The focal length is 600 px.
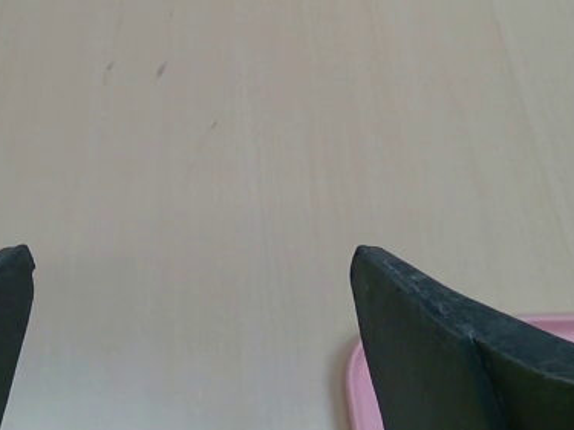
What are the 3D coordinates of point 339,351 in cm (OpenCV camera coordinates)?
(2.7, 7.1, 32.3)

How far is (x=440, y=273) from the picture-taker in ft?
1.17

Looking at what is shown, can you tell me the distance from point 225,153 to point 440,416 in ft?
0.92

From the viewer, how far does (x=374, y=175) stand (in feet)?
1.24

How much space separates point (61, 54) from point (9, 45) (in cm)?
3.5

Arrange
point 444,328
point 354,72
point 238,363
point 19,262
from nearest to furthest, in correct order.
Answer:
point 444,328
point 19,262
point 238,363
point 354,72

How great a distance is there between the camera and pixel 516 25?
18.48 inches

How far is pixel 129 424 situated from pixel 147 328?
0.157ft

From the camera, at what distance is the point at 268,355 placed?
0.31 metres

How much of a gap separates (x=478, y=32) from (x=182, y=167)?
0.826ft

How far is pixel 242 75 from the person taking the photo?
15.55 inches

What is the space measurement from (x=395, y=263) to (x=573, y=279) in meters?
0.28

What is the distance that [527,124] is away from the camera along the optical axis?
1.392 feet

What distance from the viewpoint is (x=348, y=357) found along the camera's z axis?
1.059ft

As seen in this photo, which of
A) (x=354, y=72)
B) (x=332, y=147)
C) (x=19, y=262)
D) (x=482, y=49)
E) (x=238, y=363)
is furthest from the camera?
(x=482, y=49)

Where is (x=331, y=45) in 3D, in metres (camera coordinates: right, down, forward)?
(0.031, -0.119, 0.423)

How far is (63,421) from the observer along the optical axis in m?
0.28

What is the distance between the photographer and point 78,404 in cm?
28.3

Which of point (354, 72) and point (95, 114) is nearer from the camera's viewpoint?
point (95, 114)

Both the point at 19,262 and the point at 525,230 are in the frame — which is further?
the point at 525,230

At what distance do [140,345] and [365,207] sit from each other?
15.5 cm

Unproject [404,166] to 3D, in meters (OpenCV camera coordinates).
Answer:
(0.073, -0.031, 0.387)

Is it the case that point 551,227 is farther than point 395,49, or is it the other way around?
point 395,49
